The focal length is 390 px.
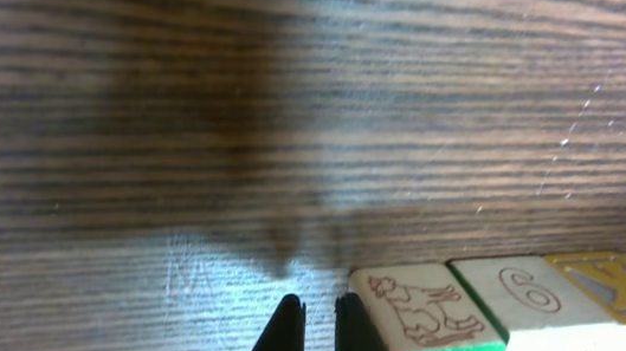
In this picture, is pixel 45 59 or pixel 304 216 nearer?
pixel 45 59

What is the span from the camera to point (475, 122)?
0.096 meters

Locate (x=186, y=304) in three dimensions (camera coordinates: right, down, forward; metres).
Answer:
(-0.034, 0.035, 0.103)

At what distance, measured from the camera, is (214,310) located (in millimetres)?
106

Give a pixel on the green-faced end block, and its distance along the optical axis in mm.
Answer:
(419, 309), 93 mm

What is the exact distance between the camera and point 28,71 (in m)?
0.075

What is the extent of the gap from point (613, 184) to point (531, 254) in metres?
0.031

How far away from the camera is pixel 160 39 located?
7.6cm

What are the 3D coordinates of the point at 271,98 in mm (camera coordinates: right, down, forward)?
(-9, -17, 85)

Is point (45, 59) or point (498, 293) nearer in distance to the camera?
point (45, 59)

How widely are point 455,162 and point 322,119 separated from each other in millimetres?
37

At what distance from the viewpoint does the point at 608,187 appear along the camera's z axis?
0.366ft

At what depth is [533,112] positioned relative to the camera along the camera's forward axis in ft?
0.319

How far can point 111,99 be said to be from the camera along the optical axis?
0.079 meters

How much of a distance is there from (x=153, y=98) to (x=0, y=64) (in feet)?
0.091

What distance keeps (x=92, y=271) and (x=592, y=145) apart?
0.136 m

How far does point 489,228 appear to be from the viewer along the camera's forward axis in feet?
0.362

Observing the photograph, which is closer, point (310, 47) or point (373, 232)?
point (310, 47)
